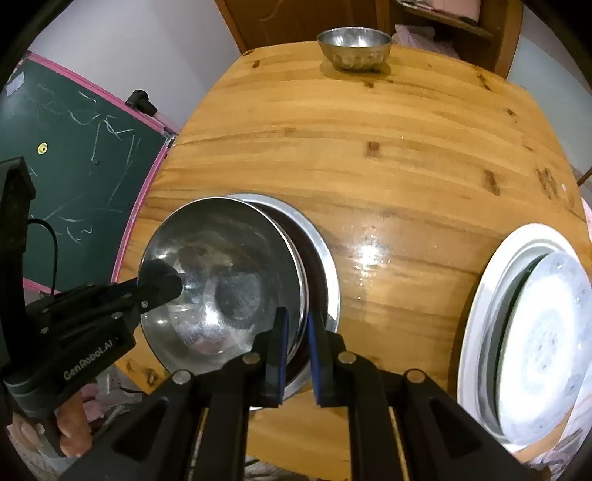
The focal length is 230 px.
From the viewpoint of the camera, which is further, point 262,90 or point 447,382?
point 262,90

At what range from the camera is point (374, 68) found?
9.29 inches

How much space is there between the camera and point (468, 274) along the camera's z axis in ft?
0.49

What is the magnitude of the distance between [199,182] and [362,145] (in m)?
0.19

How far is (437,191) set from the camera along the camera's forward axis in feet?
0.58

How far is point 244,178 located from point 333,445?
10.66 inches

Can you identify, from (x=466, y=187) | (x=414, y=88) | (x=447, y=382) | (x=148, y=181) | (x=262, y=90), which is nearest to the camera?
(x=447, y=382)

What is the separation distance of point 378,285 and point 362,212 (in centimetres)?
6.4

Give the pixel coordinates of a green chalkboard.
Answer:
[74, 177]

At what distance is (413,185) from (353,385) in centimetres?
18.3

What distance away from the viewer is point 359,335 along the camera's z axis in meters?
0.16

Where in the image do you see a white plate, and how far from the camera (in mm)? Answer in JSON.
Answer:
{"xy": [481, 315], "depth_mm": 123}

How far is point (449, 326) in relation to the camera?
14.5 centimetres

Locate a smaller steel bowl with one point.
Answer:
(355, 48)

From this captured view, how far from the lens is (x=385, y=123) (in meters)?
0.21

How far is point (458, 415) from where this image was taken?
0.04 meters

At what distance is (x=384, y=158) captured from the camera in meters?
0.20

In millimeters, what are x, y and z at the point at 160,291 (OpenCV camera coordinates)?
(-94, 25, 135)

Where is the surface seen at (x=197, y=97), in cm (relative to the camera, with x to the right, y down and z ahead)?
(-50.8, -80.3, 86.2)

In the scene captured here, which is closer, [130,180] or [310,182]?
[310,182]
